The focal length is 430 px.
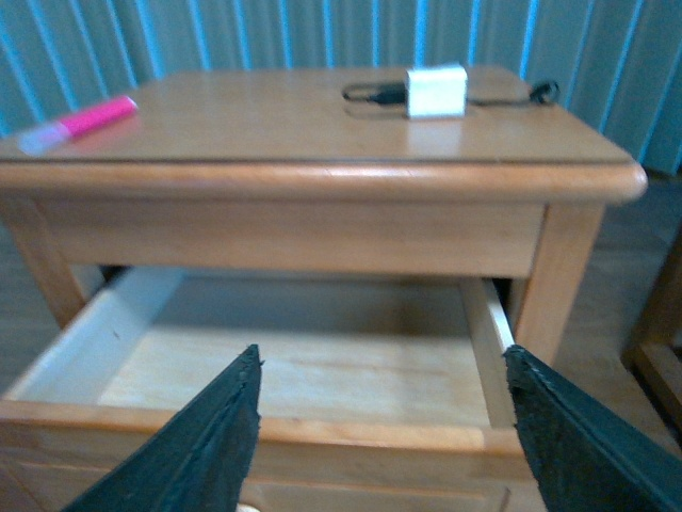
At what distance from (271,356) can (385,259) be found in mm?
174

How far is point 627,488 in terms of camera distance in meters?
0.063

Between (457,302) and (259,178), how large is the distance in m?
0.286

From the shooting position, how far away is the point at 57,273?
0.361m

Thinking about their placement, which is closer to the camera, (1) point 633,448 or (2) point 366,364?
(1) point 633,448

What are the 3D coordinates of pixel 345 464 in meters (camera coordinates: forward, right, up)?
(0.225, 0.002, -0.108)

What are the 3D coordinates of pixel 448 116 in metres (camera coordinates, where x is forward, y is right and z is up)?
(0.363, 0.092, 0.124)

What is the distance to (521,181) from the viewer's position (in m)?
0.264

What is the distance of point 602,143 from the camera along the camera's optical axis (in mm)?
292

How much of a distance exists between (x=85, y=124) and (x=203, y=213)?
0.486 ft

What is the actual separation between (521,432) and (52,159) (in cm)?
34.1

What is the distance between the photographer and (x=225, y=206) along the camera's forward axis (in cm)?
30.2

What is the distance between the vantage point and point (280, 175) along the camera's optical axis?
0.910ft

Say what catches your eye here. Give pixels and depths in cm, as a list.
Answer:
- white charger (435, 90): 35.2 cm
- drawer (86, 341): 35.6 cm

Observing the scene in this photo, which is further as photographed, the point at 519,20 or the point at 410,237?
the point at 519,20

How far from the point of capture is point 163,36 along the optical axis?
47.47 inches

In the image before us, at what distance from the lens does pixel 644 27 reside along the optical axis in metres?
1.245

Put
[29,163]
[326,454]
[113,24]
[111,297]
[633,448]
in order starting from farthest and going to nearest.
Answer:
[113,24] > [111,297] > [29,163] > [326,454] > [633,448]
